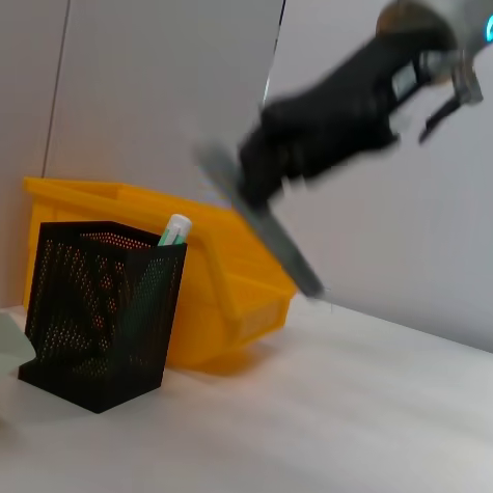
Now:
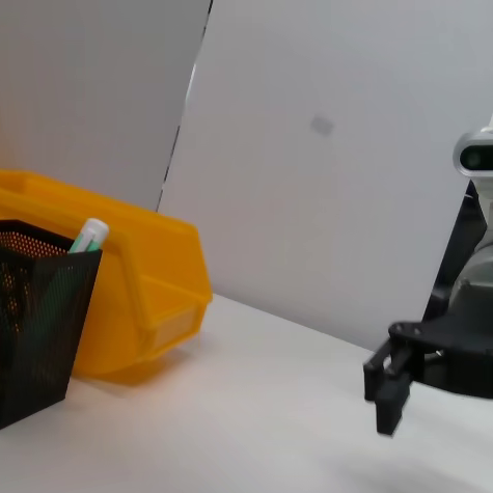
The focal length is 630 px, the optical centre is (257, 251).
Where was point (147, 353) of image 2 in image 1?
[235, 343]
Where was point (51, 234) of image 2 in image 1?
[141, 231]
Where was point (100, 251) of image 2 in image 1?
[185, 245]
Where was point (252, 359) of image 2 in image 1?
[340, 352]
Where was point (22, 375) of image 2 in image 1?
[120, 361]
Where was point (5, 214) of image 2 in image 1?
[100, 218]
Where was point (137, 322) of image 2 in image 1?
[223, 312]
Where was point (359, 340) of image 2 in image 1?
[454, 336]
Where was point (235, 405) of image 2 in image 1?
[322, 393]
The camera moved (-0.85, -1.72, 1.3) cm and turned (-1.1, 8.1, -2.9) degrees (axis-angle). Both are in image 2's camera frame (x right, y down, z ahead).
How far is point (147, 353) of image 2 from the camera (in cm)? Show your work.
Same point in image 1: (235, 343)
Lens distortion: small
Without the rotation = (235, 343) rotated by (1.1, -8.1, 2.9) degrees = (141, 328)
Parallax in y = 328 - 353 = -25 px
Pixels from centre = 328 - 251 = 77 px
Depth = (focal length · move down - pixels from centre · move ahead) / parallax = (630 · (-1.72) - 77 · 1.3) / (-25) = (-1083.6 - 100.1) / (-25) = -1183.7 / (-25) = 47.3 cm
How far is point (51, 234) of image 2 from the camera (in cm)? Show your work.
Same point in image 1: (141, 231)
Lens distortion: small
Without the rotation = (141, 231) rotated by (1.1, -8.1, 2.9) degrees = (47, 210)
Parallax in y = 210 - 234 = -24 px
Pixels from centre = 210 - 251 = -41 px
Depth = (focal length · move down - pixels from centre · move ahead) / parallax = (630 · (-1.72) - (-41) · 1.3) / (-24) = (-1083.6 - (-53.3)) / (-24) = -1030.3 / (-24) = 42.9 cm
